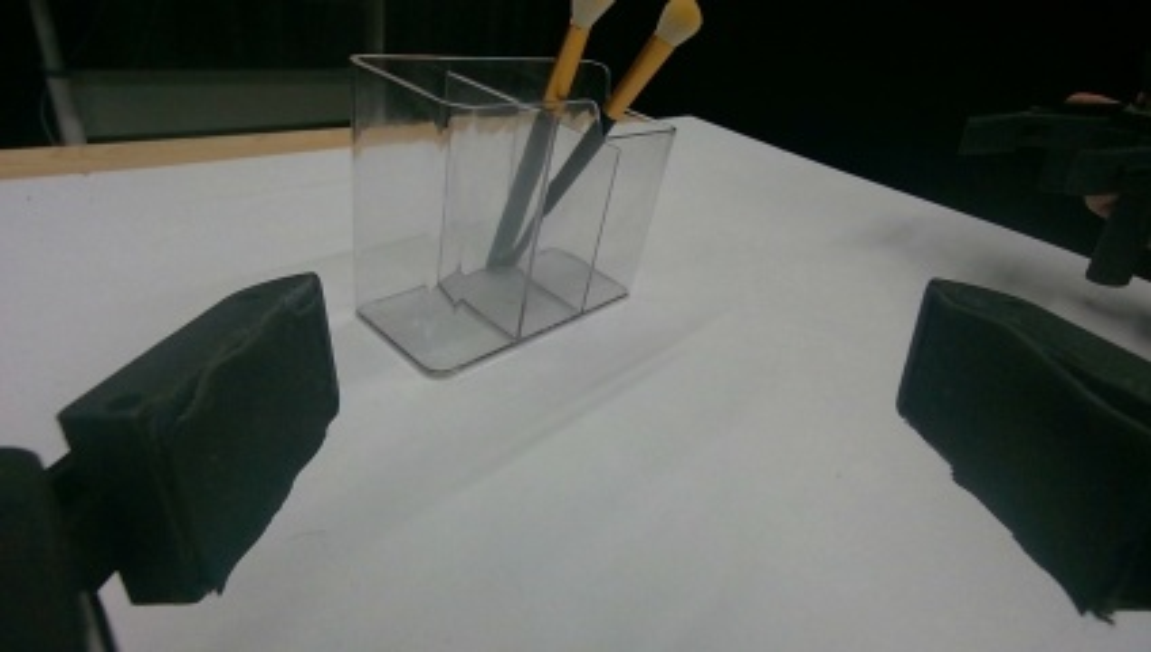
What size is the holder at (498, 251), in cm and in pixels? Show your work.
True size ~ 13.0 cm
Opposite edges: (354, 214), (650, 214)
Size in the image = 650 - 354 = 296 px
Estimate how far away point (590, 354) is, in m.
0.26
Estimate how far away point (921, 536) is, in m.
0.20
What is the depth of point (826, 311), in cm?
33.7
